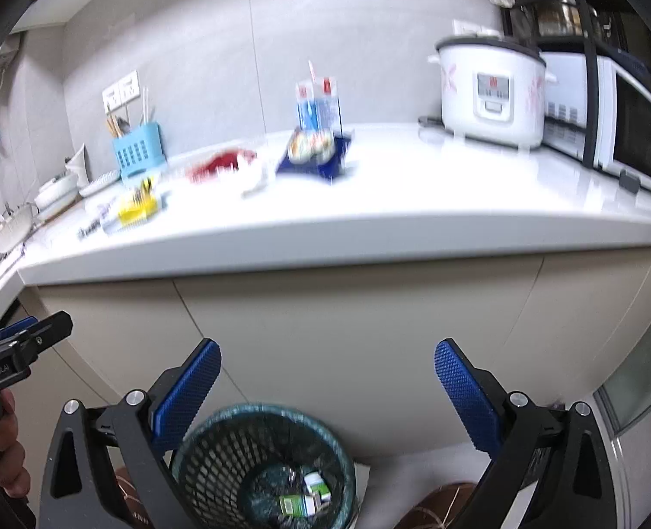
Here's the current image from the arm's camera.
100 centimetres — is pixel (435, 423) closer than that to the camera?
Yes
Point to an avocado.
I can't find the avocado in this picture.
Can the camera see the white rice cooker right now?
Yes
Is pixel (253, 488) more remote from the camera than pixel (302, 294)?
Yes
